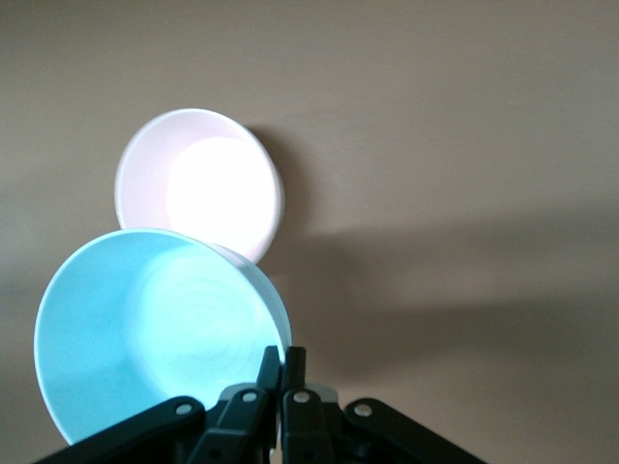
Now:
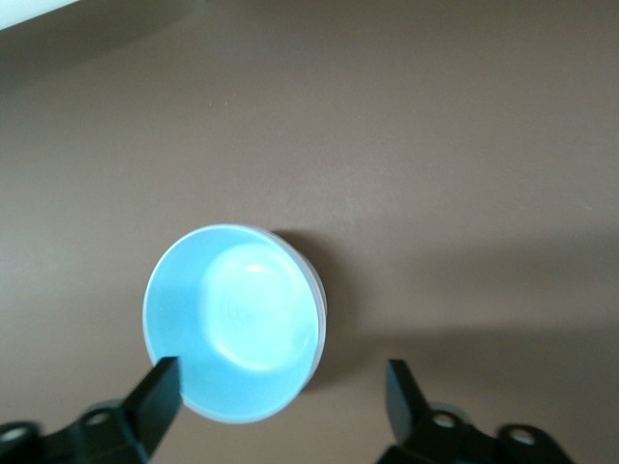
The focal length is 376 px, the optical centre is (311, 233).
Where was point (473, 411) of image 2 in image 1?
[417, 298]
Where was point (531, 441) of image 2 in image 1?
on the gripper
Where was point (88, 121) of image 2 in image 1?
[40, 47]
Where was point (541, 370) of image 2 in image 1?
[475, 256]
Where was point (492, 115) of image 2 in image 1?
[431, 23]
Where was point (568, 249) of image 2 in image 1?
[498, 145]
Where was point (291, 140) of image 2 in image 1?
[245, 57]
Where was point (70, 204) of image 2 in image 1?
[28, 135]
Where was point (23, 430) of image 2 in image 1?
on the gripper
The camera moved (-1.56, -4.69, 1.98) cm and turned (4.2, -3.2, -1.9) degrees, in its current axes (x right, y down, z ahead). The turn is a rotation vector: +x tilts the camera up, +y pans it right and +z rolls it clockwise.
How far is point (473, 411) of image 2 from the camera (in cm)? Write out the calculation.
Same point in image 1: (417, 298)
Lens distortion: small
Without the rotation = (417, 298) rotated by (-4.2, 3.2, 1.9) degrees = (439, 332)
Disparity in y = 332 - 411 = -79 px
Pixels from centre = 332 - 233 = 99 px
Depth = (focal length * move down - pixels from centre * move ahead) / disparity = (376 * (-4.69) - 99 * 1.98) / (-79) = (-1763.44 - 196.02) / (-79) = -1959.46 / (-79) = 24.8 cm
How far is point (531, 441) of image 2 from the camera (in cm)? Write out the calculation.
Same point in image 1: it moves with the camera, so can't triangulate
Depth by eye ~ 9.5 cm
